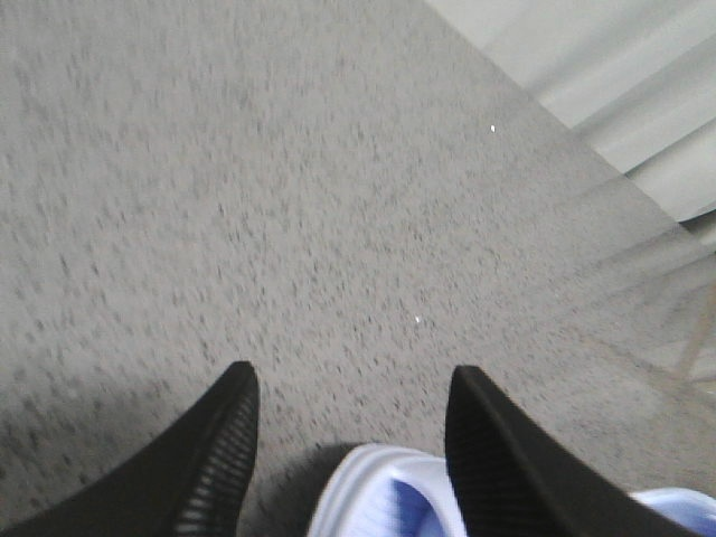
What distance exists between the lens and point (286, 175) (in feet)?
0.859

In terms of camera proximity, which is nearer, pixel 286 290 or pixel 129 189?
pixel 129 189

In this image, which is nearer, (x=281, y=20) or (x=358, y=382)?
(x=358, y=382)

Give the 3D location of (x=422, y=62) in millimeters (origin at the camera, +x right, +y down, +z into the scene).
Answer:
(49, -141, 425)

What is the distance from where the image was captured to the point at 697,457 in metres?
0.461

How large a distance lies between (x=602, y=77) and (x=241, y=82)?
17.53 inches

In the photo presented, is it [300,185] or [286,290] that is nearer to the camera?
[286,290]

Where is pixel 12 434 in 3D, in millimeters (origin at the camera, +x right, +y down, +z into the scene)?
(-90, 49, 145)

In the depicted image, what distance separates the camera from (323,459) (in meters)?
0.208

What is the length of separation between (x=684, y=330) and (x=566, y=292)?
9.92 inches

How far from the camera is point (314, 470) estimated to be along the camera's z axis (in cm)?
20.3

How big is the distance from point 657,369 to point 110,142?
475 millimetres

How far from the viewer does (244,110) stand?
0.261 meters

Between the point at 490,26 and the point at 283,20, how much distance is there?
27.0cm

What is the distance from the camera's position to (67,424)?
154 millimetres

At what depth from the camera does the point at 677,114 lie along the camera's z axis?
0.618m

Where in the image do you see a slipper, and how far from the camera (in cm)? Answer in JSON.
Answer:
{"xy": [386, 498], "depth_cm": 17.7}

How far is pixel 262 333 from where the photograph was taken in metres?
0.212
